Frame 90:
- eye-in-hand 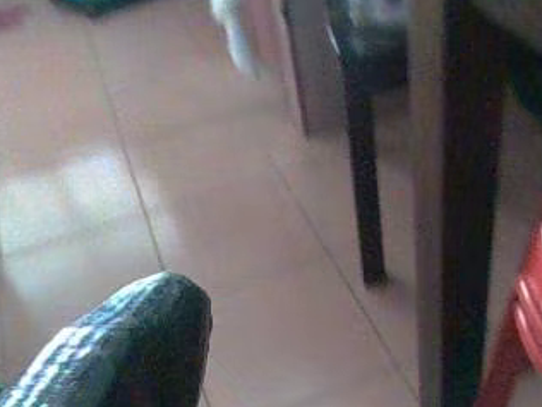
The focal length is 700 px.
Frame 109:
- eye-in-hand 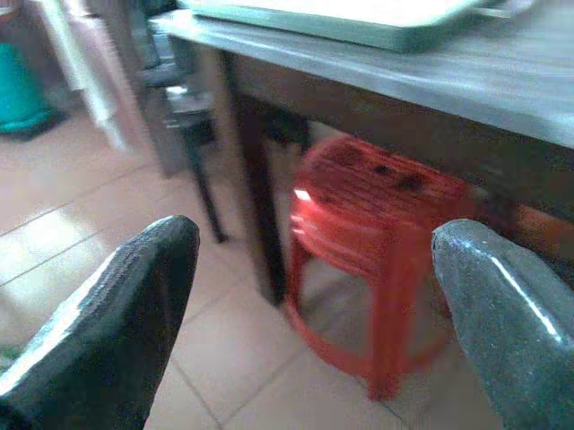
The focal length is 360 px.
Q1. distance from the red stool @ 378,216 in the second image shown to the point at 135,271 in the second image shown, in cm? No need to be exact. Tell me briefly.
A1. Straight line: 48 cm.

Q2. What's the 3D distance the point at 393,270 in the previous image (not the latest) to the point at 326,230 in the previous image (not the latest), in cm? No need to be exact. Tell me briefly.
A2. 15 cm

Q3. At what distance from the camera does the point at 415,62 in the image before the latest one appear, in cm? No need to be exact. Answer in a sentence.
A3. That's 58 cm.

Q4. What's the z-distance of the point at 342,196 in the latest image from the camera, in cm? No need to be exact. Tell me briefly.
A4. Around 56 cm.

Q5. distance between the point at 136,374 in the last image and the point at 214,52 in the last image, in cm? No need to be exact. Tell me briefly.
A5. Just about 49 cm.

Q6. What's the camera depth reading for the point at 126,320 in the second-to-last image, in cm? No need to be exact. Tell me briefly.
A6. Looks like 8 cm.

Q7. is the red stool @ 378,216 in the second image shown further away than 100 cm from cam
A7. No

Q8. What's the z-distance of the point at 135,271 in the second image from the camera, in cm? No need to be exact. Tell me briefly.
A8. About 7 cm from the camera.

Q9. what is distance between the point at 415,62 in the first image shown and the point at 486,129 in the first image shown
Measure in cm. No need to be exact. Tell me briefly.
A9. Looks like 8 cm.

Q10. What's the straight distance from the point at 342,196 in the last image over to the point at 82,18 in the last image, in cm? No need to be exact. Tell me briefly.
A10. Straight line: 107 cm.

